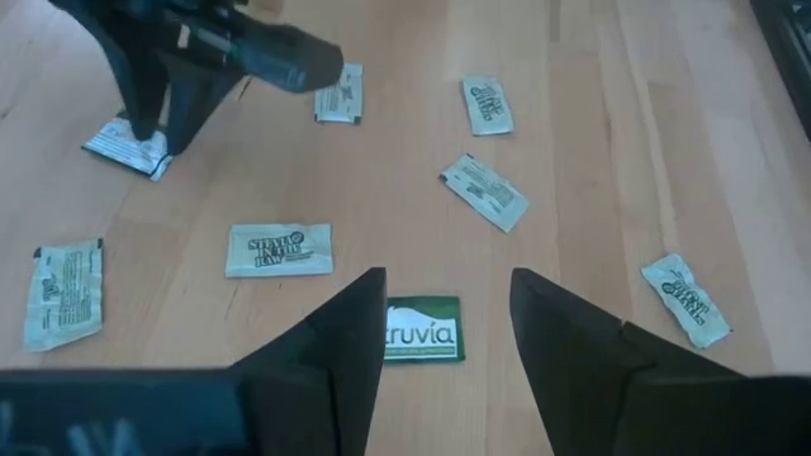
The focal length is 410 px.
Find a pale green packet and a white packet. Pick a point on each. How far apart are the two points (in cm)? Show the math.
Pale green packet: at (423, 317), depth ≈ 24.4 cm
White packet: at (274, 251), depth ≈ 25.3 cm
Difference across the image ≈ 9.9 cm
Depth difference = 25.3 − 24.4 = 0.9 cm
Distance = √(difference across the image² + depth difference²) = √(9.9² + 0.9²) = 9.9 cm
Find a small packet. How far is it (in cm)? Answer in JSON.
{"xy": [668, 276], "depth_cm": 28.2}
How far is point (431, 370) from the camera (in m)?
0.23
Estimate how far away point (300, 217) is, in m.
0.27
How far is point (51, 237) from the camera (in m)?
0.24
